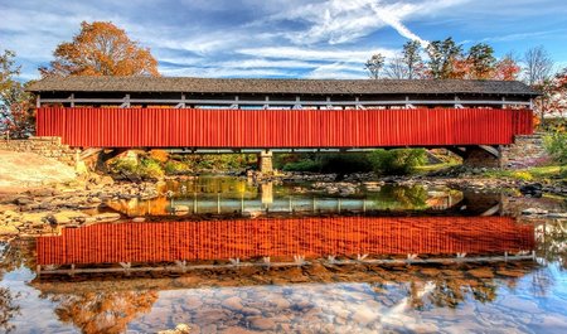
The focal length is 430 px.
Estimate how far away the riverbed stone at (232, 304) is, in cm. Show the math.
Edges: (222, 304), (242, 304)
Actual size ≈ 23.1 cm
Apparent size = 242 − 222 = 20 px
Depth = focal length × actual size / apparent size = 430 × 23.1 / 20 = 496.6 cm
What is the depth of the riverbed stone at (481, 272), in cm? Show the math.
Edges: (467, 272), (493, 272)
Actual size ≈ 36.1 cm
Apparent size = 493 − 467 = 26 px
Depth = focal length × actual size / apparent size = 430 × 36.1 / 26 = 597.0 cm
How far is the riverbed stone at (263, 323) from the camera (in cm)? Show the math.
Edges: (248, 321), (275, 324)
Actual size ≈ 28.3 cm
Apparent size = √((275 − 248)² + (324 − 321)²) = 27 px
Depth = focal length × actual size / apparent size = 430 × 28.3 / 27 = 450.7 cm
